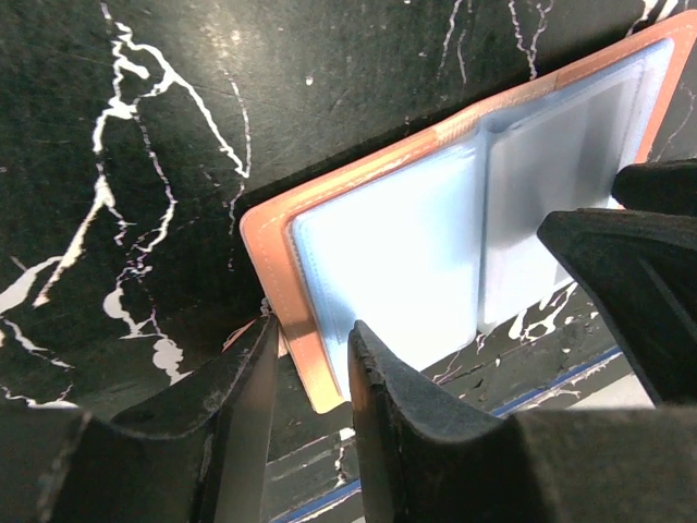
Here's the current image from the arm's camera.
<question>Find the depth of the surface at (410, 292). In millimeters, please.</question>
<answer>Approximately 167 mm.</answer>
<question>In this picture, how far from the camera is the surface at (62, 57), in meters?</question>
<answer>Approximately 0.080 m.</answer>
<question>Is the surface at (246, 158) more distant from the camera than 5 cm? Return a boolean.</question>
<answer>True</answer>
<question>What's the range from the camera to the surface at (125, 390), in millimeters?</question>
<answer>Approximately 136 mm.</answer>
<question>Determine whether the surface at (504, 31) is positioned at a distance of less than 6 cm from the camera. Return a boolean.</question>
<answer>False</answer>
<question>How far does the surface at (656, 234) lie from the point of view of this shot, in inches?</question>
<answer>Approximately 5.0 in.</answer>
